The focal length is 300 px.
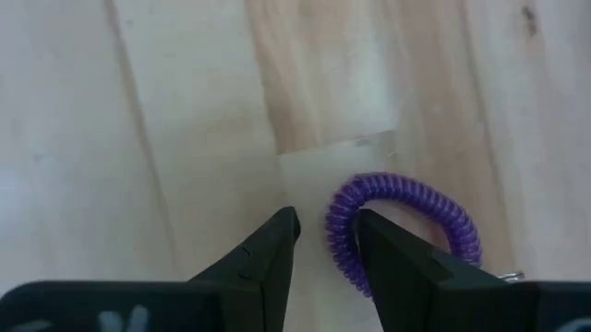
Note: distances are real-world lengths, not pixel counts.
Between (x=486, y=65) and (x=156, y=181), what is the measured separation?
0.404 ft

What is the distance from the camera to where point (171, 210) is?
0.106m

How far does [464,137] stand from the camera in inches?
4.19

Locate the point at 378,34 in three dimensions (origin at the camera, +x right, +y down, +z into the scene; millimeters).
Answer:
(28, -46, 104)

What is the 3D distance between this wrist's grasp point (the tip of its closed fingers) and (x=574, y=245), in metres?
0.092

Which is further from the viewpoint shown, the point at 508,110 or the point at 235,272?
the point at 508,110

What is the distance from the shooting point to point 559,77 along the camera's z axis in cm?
10.6

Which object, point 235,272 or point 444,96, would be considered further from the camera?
point 444,96

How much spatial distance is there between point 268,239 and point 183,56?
69 millimetres

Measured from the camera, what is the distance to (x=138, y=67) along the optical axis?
10.3cm

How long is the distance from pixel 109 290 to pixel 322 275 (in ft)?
0.261

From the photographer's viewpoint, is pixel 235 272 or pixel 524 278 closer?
pixel 235 272

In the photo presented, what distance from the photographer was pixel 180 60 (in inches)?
4.05

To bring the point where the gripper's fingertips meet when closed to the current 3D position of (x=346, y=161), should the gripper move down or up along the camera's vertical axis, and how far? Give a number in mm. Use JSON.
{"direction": "up", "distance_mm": 21}

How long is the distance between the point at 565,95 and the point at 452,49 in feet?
0.145

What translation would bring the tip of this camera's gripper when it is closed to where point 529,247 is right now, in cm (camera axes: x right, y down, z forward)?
(7.5, 1.1, 0.0)

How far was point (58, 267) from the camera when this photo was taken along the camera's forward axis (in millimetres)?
106

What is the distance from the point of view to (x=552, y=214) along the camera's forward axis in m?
0.109

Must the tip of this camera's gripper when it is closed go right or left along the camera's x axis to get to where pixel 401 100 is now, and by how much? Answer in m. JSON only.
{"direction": "right", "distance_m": 0.026}

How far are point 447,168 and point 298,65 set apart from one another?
2.52 inches

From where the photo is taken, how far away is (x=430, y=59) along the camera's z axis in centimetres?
10.5

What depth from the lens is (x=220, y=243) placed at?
107 mm

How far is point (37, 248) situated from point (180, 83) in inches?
3.05

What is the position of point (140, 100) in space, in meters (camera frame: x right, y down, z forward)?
(-0.054, -0.023, 0.103)

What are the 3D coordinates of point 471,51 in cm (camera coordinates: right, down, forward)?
(6.1, -4.1, 10.5)
